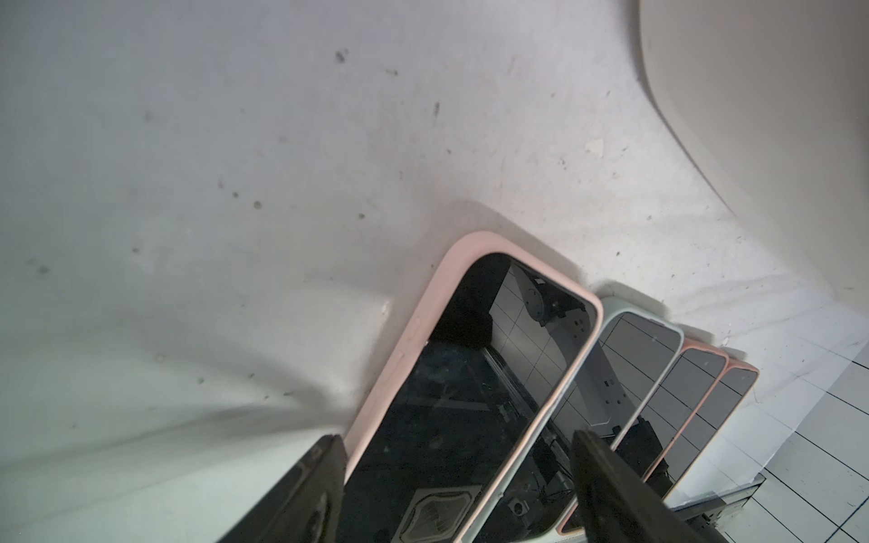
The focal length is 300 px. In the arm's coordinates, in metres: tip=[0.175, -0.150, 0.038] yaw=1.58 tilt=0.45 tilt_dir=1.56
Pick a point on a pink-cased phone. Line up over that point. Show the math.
Pink-cased phone: at (470, 399)
Where the gripper would land: (426, 403)
Offset right in the image ≈ 0.017 m
Offset up in the image ≈ -0.005 m
Image right, in the arm's axes = (cos(yaw), sin(yaw)) = (cos(1.58), sin(1.58)) = (-0.009, 1.000)
Image up, in the arm's axes = (-sin(yaw), cos(yaw)) = (-1.000, -0.009)
Move = offset right * image right + offset up * image up = 0.017 * (-0.009, 1.000) + (-0.005) * (-1.000, -0.009) = (0.005, 0.017) m
New position = tip + move = (0.175, -0.150) + (0.005, 0.017) = (0.180, -0.133) m
Distance to move = sqrt(0.005^2 + 0.017^2) = 0.018 m
Lined up before the move (within 0.02 m)? 0.018 < 0.02, so yes
